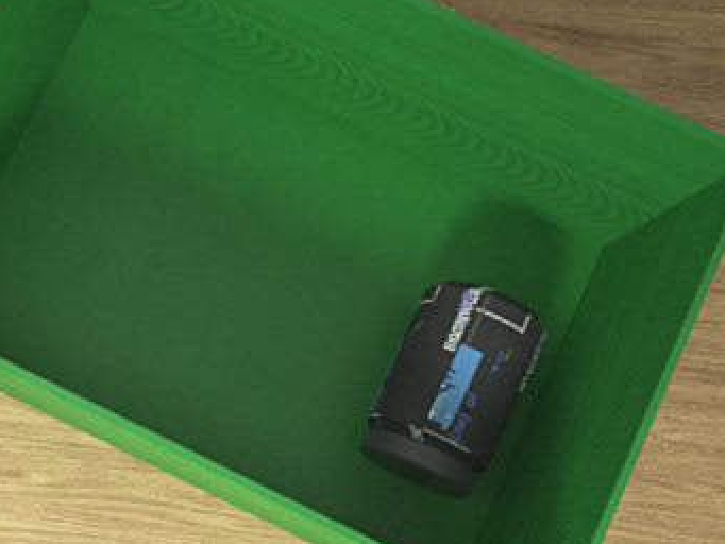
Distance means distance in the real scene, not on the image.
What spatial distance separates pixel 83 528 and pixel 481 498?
0.817 feet

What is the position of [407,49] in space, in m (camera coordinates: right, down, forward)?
(0.022, -0.119, 0.596)

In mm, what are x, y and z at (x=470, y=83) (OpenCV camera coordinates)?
(56, -101, 604)

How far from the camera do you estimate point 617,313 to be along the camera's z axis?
636mm

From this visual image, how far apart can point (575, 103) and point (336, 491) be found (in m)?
0.26

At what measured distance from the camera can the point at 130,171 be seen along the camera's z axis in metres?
0.67

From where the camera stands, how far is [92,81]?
68.2 centimetres

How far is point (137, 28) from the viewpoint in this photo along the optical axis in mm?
696

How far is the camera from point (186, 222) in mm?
673

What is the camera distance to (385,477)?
662mm

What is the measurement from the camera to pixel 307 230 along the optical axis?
2.260 ft

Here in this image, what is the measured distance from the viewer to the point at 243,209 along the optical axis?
2.242 feet

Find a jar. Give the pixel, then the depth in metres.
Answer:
(451, 387), 0.607 metres
